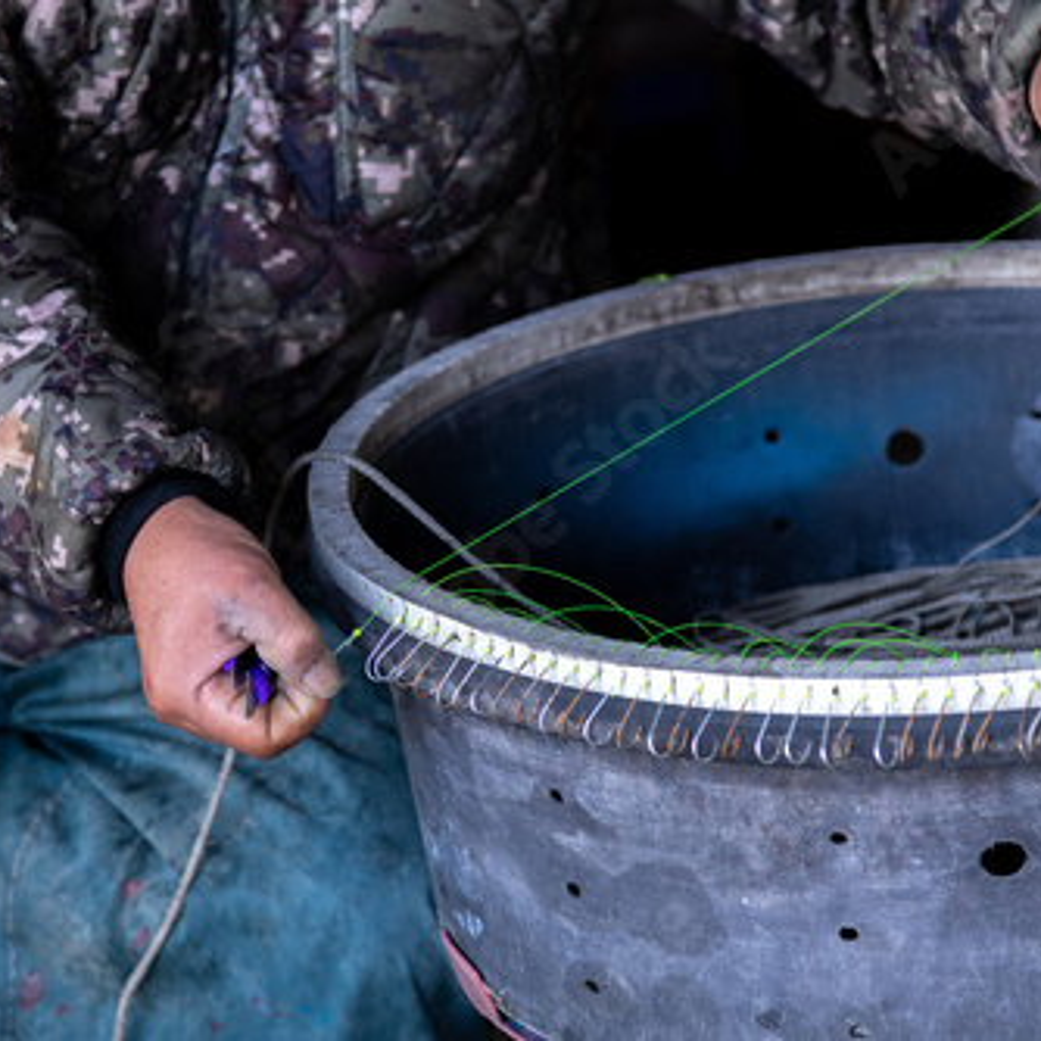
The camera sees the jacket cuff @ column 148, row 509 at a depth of 1.59 metres.
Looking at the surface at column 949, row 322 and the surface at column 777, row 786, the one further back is the surface at column 949, row 322.
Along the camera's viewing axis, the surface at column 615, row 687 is 1.39 metres out.
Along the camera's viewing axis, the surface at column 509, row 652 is 1.42 metres out.
